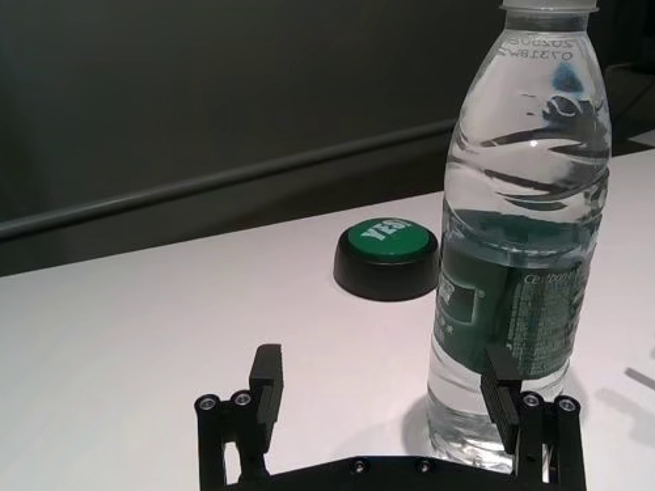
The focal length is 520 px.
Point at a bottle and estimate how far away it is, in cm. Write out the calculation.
Position in the image: (527, 223)
Endpoints: (444, 198), (602, 213)
Size in pixels = √((602 − 444)² + (213 − 198)²) = 159 px
Physical size ≈ 5.7 cm
Distance from the camera = focal length × physical size ÷ size in pixels = 520 × 5.7 ÷ 159 = 18.6 cm
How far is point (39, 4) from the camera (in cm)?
59.1
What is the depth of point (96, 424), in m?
0.290
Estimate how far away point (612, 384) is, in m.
0.284
